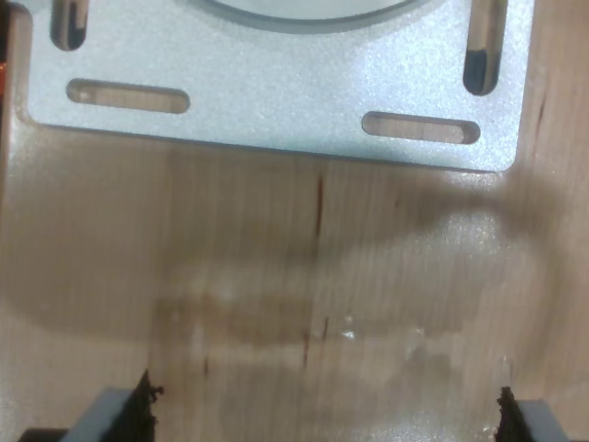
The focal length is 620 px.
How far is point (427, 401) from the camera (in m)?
0.18
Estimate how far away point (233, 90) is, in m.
0.16
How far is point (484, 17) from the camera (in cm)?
16.8
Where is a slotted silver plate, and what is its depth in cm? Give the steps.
Pixel: (290, 82)
Edge pixels: (30, 85), (524, 85)
Size in pixels = 524 - 30 = 494 px
Real size ≈ 12.9 cm
Depth = focal length · real size / size in pixels = 620 · 12.9 / 494 = 16.2 cm
